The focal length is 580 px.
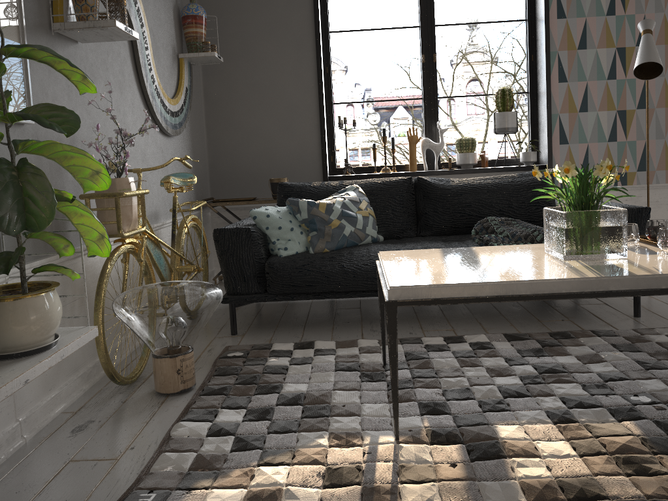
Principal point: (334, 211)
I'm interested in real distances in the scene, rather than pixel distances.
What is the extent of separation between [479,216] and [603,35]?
6.99 feet

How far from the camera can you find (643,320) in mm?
2983

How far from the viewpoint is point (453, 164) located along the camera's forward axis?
4.83 m

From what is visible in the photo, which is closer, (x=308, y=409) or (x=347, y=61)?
(x=308, y=409)

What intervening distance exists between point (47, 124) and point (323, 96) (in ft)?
10.5

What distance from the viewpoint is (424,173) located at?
465 centimetres

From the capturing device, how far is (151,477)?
167 centimetres

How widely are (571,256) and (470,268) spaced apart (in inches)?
14.1

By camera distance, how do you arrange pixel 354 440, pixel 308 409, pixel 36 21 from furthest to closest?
1. pixel 36 21
2. pixel 308 409
3. pixel 354 440

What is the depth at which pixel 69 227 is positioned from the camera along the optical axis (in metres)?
2.39

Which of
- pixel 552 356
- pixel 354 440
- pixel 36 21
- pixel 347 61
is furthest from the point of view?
pixel 347 61

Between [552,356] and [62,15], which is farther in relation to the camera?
[552,356]

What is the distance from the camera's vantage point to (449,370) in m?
2.37

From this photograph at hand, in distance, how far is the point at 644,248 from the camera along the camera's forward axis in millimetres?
2188

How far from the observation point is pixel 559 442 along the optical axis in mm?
1742

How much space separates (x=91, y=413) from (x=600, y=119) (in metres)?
4.14

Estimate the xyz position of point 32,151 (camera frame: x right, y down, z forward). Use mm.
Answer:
(-907, -179, 1736)

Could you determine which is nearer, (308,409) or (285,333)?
(308,409)

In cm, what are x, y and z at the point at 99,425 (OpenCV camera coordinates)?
(-84, 77, 207)

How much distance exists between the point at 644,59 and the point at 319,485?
319 centimetres

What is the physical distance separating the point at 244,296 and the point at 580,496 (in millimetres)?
1974

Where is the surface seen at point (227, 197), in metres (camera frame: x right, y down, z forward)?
(-0.87, -0.11, 4.72)

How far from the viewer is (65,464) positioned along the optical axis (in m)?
1.80
